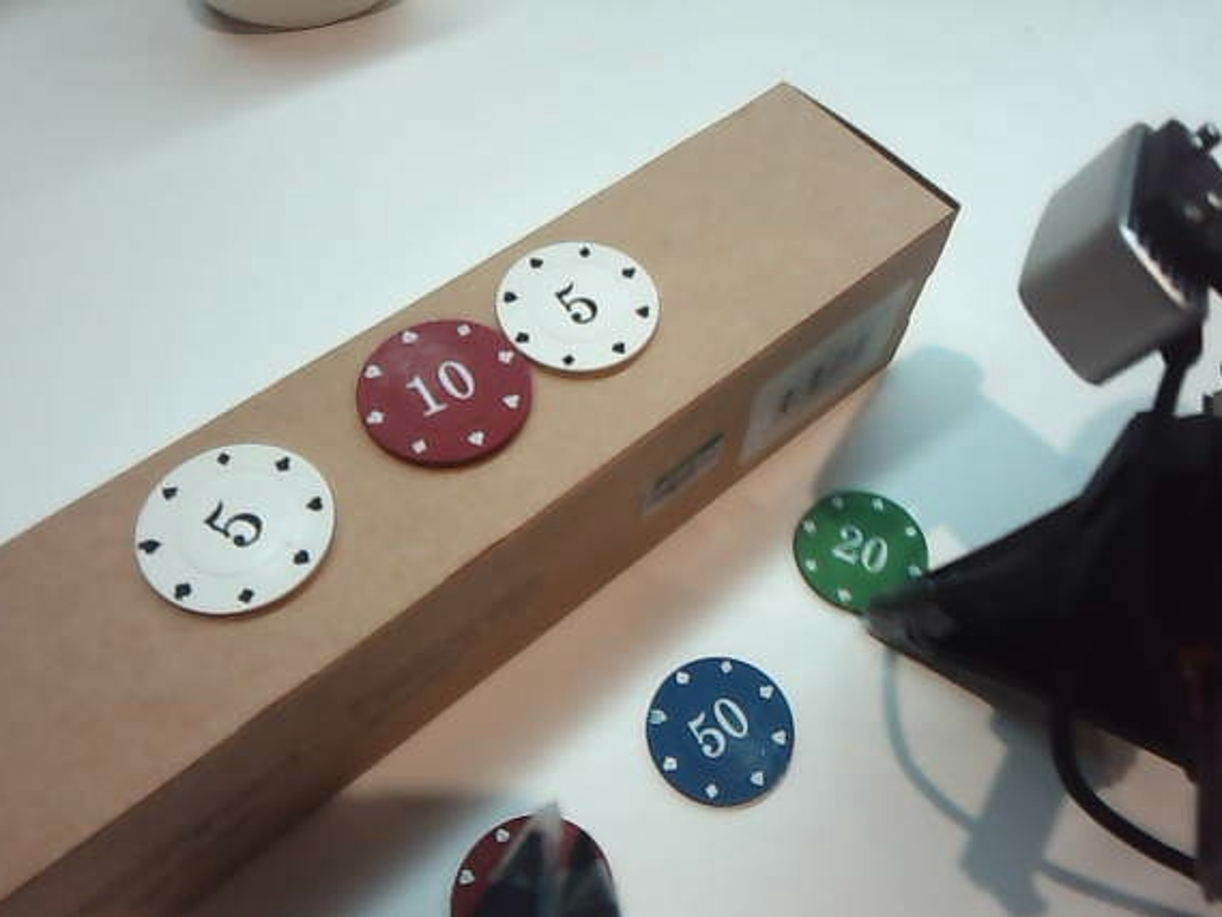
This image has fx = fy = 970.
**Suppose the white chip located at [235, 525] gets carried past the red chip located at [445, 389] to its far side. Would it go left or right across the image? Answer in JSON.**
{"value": "right"}

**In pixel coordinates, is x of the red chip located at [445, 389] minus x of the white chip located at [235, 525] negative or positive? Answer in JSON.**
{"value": "positive"}

